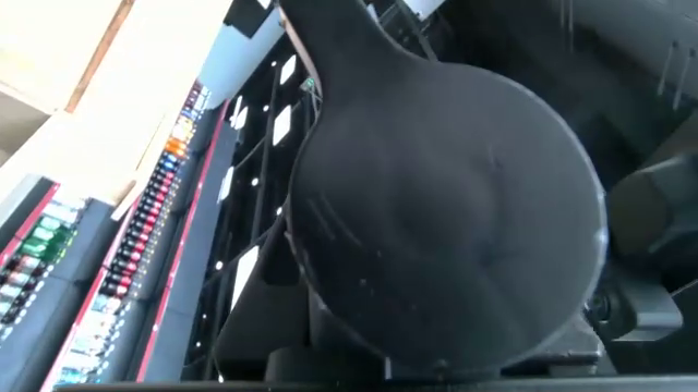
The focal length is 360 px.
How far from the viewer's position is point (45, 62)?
0.613 metres

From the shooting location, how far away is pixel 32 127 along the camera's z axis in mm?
602

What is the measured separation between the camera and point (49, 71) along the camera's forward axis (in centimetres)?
62.4

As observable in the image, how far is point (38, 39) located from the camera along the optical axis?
0.587 metres

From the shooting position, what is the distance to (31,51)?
1.964ft

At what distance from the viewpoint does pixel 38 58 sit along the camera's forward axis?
607 mm
